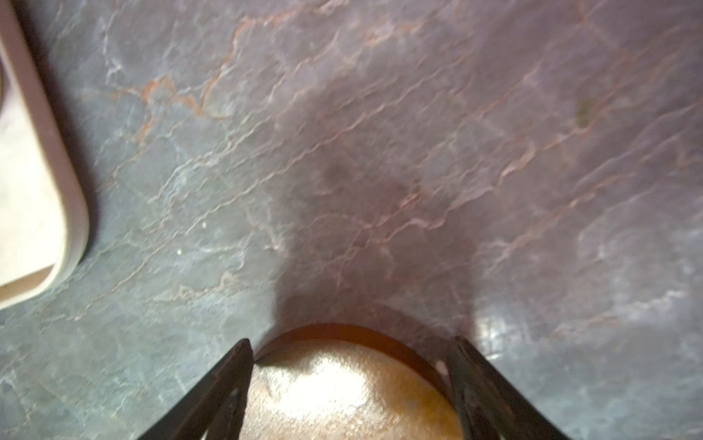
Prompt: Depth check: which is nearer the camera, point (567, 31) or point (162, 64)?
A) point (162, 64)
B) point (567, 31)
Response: B

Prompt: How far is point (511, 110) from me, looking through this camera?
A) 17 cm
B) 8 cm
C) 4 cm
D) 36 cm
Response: B

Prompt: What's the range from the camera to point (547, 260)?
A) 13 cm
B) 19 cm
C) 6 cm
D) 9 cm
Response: D

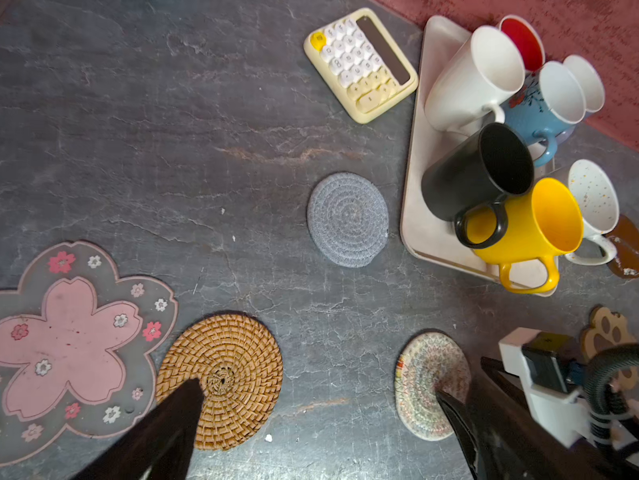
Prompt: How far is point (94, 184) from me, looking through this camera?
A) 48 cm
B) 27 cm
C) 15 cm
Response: B

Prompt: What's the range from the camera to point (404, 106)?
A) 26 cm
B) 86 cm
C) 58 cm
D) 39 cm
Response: D

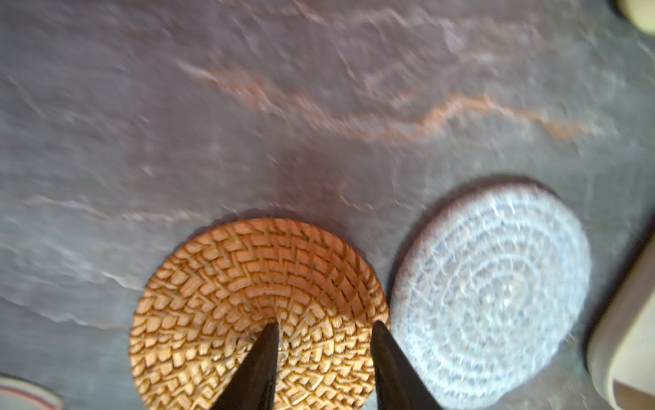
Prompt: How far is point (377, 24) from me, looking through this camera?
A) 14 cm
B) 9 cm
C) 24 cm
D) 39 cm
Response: B

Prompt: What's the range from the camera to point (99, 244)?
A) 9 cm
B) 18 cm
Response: A

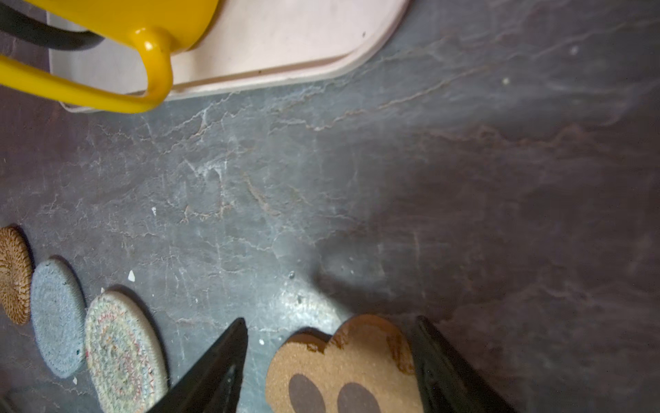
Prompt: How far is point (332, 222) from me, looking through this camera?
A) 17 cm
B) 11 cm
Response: B

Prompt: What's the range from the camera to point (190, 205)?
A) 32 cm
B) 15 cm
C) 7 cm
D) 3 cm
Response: B

